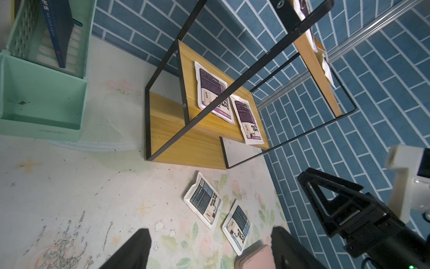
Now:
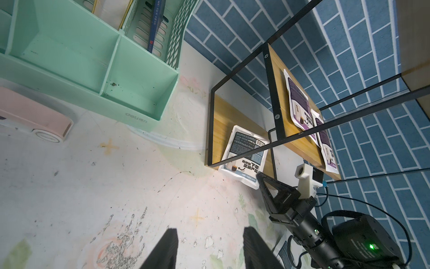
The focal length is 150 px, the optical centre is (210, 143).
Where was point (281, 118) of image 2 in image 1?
[187, 106]
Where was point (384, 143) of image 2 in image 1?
[312, 106]
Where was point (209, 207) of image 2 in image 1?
[156, 196]
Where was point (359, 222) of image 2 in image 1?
moved
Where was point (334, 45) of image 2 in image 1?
[251, 29]
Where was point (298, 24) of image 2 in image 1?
[212, 13]
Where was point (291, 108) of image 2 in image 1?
[199, 95]
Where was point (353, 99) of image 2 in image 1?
[284, 73]
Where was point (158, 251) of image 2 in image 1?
on the gripper
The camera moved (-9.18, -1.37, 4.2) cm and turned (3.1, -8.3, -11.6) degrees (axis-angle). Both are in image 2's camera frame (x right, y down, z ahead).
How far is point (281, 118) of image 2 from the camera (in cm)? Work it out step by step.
Match in image 1: (187, 106)
Lens distortion: small
With the camera's turn undone = (187, 106) rotated by (-3.1, 8.3, 11.6) degrees = (216, 113)
Shift in x = 216 - 281 = -65 px
Pixels from centre = 216 - 210 = 6 px
Depth = (focal length · move right - pixels from centre · move ahead) / shift = (150 · (-9.18) - 6 · 4.2) / (-65) = (-1377 - 25.2) / (-65) = -1402.2 / (-65) = 21.6 cm
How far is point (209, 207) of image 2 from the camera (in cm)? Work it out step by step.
Match in image 1: (156, 196)
Lens distortion: small, but non-square pixels can throw off triangulation
Depth ≈ 30.5 cm
